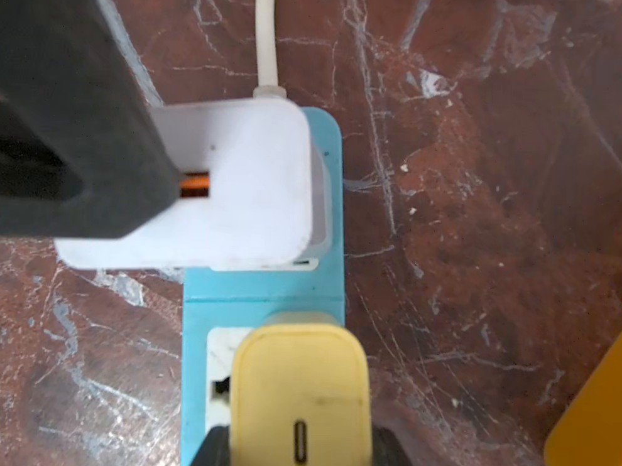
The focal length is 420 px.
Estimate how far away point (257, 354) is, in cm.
8.5
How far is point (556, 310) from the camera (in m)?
0.156
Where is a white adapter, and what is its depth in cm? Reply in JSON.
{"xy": [249, 189], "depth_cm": 7.7}
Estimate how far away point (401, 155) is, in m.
0.162
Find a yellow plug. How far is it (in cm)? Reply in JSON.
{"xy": [300, 449], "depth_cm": 8.2}
